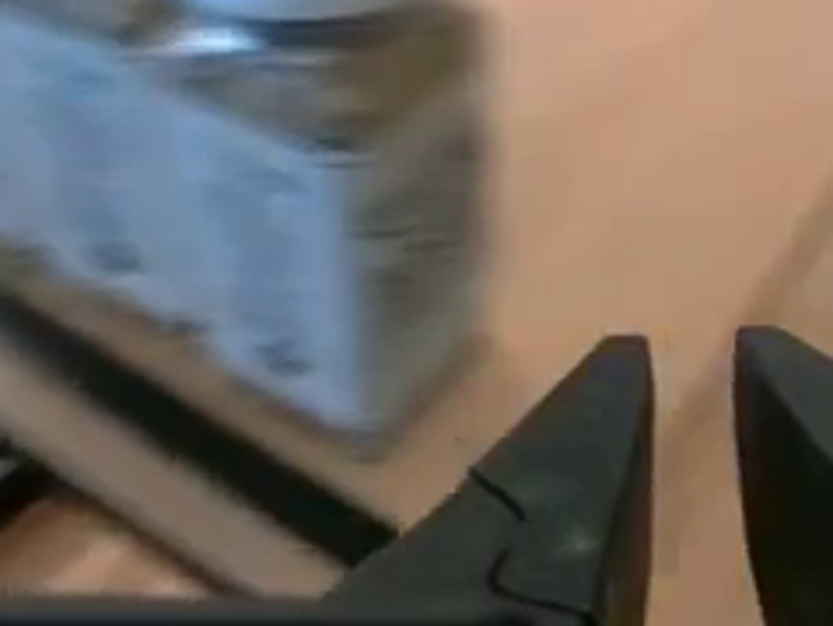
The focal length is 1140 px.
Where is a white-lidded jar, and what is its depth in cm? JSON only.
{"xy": [323, 64], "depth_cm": 16.8}
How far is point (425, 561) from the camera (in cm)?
6.3
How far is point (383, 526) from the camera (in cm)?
20.6
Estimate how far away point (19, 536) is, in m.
0.365
